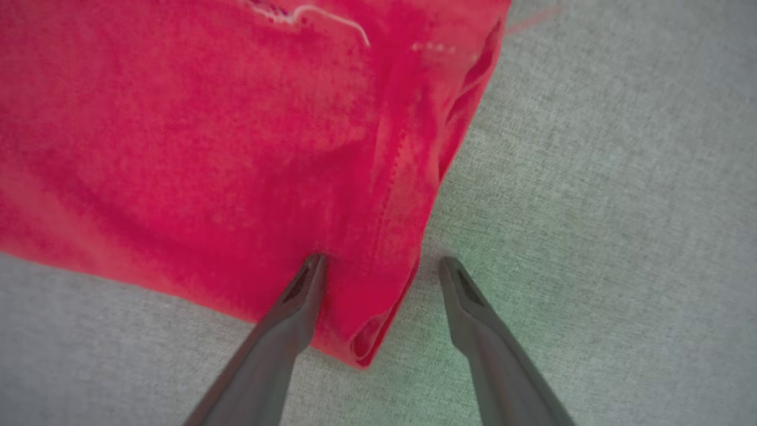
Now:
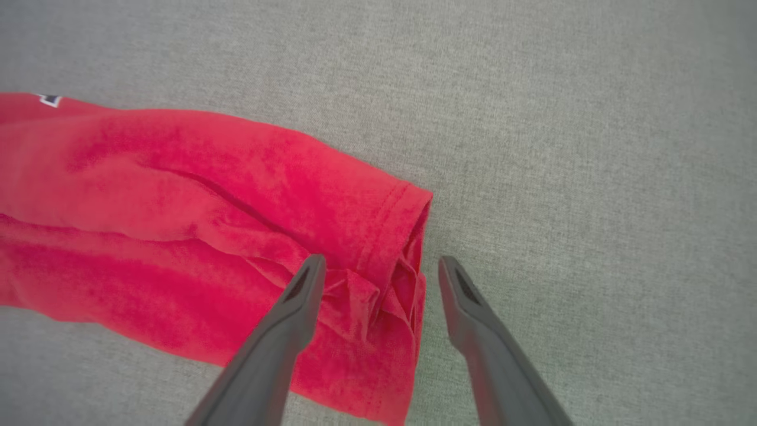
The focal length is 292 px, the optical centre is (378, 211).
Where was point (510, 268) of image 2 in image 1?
[570, 297]
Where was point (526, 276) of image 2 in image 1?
[588, 309]
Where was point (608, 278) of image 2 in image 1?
[677, 314]
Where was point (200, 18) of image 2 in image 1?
out of view
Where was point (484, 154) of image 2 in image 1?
[576, 116]
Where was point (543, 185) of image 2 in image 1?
[644, 181]
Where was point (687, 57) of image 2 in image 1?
out of view
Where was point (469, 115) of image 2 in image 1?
[568, 40]
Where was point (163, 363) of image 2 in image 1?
[62, 393]
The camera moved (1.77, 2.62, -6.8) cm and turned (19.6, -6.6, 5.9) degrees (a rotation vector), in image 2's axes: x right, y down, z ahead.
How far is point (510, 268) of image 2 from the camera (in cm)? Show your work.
Match in image 1: (570, 297)
Lens distortion: small
Without the rotation = (570, 297) rotated by (-19.6, 6.6, -5.9) degrees = (682, 409)
Parallax in x = 682 - 510 = 172 px
Pixels from centre = 682 - 378 = 304 px
Depth = (focal length · move right - pixels from centre · move ahead) / parallax = (292 · 1.77 - 304 · (-6.8)) / 172 = (516.84 - (-2067.2)) / 172 = 2584.04 / 172 = 15.0 cm
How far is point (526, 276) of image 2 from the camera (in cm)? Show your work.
Match in image 1: (588, 309)
Lens distortion: small
Without the rotation = (588, 309) rotated by (-19.6, 6.6, -5.9) degrees = (714, 427)
Parallax in x = 714 - 526 = 188 px
Pixels from centre = 714 - 378 = 336 px
Depth = (focal length · move right - pixels from centre · move ahead) / parallax = (292 · 1.77 - 336 · (-6.8)) / 188 = (516.84 - (-2284.8)) / 188 = 2801.64 / 188 = 14.9 cm
